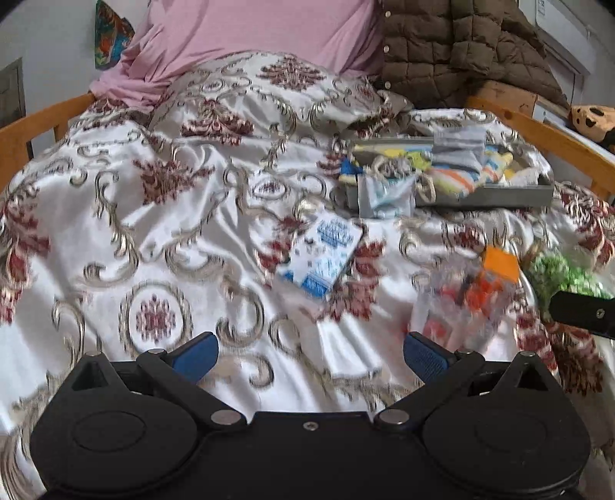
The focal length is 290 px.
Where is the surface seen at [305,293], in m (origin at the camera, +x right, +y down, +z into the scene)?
(-0.005, 0.026, 0.264)

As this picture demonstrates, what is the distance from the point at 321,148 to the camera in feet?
1.865

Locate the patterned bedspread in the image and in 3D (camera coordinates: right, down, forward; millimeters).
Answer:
(153, 215), at (-197, -62, 318)

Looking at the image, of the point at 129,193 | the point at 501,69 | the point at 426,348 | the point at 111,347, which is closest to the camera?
the point at 426,348

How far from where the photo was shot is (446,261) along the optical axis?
0.812 feet

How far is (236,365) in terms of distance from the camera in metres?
0.196

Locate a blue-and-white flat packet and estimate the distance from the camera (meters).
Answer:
(321, 257), 0.287 meters

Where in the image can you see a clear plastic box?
[461,303]

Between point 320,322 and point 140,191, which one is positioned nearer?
point 320,322

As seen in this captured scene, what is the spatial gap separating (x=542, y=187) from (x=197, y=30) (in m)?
1.107

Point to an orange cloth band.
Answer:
(499,264)

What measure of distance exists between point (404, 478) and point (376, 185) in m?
0.362

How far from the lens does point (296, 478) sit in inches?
1.68

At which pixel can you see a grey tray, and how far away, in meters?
(499, 196), 0.364 meters

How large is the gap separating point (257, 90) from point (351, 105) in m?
0.226

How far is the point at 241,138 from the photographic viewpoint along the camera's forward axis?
1.755ft

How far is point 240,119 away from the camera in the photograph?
0.543 metres

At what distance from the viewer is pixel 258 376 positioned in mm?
191

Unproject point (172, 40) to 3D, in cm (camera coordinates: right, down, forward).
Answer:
(-45.8, -74.3, 65.0)

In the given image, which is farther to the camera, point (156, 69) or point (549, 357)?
point (156, 69)

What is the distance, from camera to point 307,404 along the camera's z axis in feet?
0.576

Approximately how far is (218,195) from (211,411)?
0.351m
